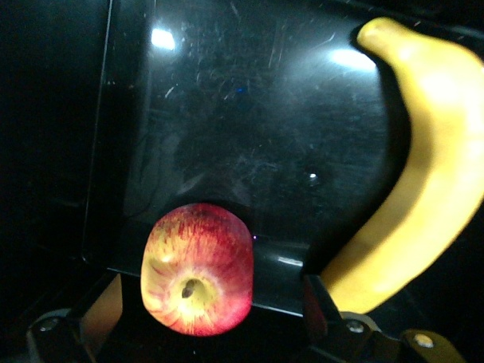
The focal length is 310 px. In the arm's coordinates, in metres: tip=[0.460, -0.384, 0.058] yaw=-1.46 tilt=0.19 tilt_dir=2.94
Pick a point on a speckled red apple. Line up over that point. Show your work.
Speckled red apple: at (198, 270)
Where the gripper would land: (211, 291)
Offset right in the picture ≈ -0.005 m
Offset up in the picture ≈ 0.015 m
Picture right, in the arm's axes = (cos(yaw), sin(yaw)) = (cos(-1.46), sin(-1.46)) = (0.111, -0.994)
Picture up, in the arm's axes = (-sin(yaw), cos(yaw)) = (0.994, 0.111)
Move = offset right × picture right + offset up × picture up = -0.005 × (0.111, -0.994) + 0.015 × (0.994, 0.111) = (0.014, 0.007) m
Target = tip + move = (0.460, -0.384) + (0.014, 0.007) = (0.474, -0.377) m
Length of the move = √(0.014² + 0.007²) = 0.016 m
Lined up to begin with (within 0.02 m)? 0.016 < 0.02, so yes
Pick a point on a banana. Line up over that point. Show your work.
Banana: at (428, 180)
Where the gripper would land: (211, 291)
Offset right in the picture ≈ 0.121 m
Offset up in the picture ≈ 0.053 m
Picture right, in the arm's axes = (cos(yaw), sin(yaw)) = (cos(-1.46), sin(-1.46)) = (0.111, -0.994)
Picture up, in the arm's axes = (-sin(yaw), cos(yaw)) = (0.994, 0.111)
Move = offset right × picture right + offset up × picture up = 0.121 × (0.111, -0.994) + 0.053 × (0.994, 0.111) = (0.066, -0.114) m
Target = tip + move = (0.460, -0.384) + (0.066, -0.114) = (0.526, -0.498) m
Length of the move = √(0.066² + (-0.114)²) = 0.132 m
Lined up to begin with (within 0.02 m)? 0.132 ≥ 0.02, so no
